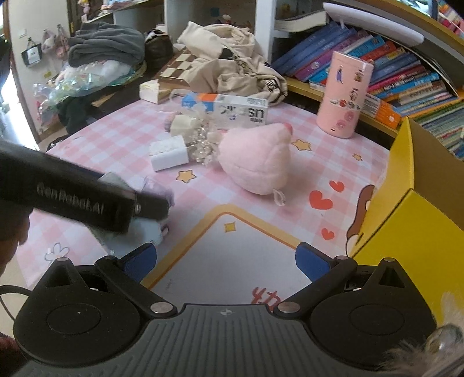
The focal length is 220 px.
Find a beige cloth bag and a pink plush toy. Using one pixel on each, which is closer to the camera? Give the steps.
Beige cloth bag: pixel (228, 65), depth ≈ 40.9 cm
Pink plush toy: pixel (253, 156), depth ≈ 22.0 cm
Depths: 22.0 < 40.9
Answer: pink plush toy
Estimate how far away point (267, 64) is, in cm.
43.7
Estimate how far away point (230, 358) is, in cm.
3.8
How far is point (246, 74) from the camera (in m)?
0.432
